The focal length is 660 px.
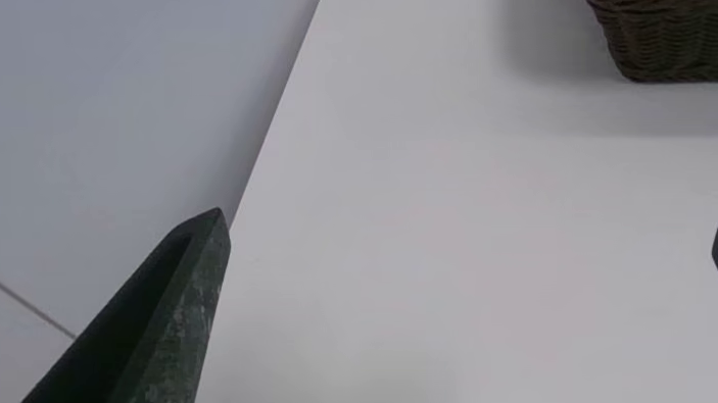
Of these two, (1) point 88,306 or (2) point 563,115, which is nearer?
(1) point 88,306

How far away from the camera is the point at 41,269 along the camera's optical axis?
13.54 inches

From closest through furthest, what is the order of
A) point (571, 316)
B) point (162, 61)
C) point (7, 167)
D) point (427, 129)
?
point (7, 167)
point (571, 316)
point (162, 61)
point (427, 129)

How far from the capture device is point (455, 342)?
1.169ft

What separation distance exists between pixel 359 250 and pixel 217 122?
0.146 m

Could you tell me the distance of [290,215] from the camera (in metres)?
0.450

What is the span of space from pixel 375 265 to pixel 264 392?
0.099 meters

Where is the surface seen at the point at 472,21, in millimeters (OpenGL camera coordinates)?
(90, 141, -523)

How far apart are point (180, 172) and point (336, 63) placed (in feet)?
0.531

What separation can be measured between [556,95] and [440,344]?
0.200m

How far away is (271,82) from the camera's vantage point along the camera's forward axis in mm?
544

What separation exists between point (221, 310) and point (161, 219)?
0.229 ft

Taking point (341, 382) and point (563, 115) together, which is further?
point (563, 115)

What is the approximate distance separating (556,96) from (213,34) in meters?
0.239

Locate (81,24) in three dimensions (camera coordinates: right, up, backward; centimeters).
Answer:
(-14.2, 9.0, -36.2)

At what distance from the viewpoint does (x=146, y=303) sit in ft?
0.324

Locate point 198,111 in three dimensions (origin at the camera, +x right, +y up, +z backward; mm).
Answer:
(-106, 59, -460)

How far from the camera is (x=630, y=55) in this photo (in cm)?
41.5

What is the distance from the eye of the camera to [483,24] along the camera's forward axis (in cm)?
51.8

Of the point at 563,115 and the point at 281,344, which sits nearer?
the point at 281,344

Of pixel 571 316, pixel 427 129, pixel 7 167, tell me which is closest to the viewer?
pixel 7 167

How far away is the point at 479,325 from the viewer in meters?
0.358

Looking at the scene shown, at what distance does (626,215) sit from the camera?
375 mm
